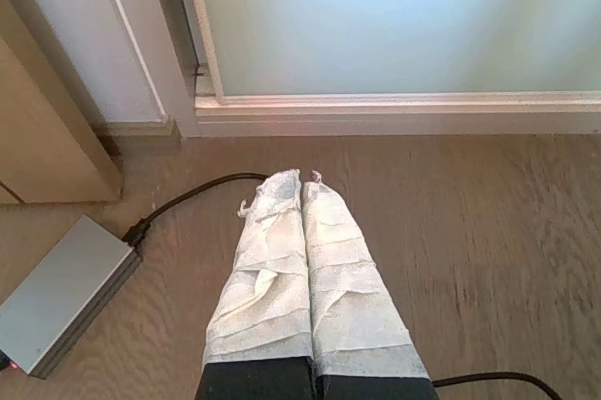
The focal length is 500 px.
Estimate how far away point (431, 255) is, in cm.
75.4
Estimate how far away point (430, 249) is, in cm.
75.8
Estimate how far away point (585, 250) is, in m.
0.738
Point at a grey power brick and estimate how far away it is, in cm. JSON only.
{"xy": [62, 296], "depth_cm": 71.5}
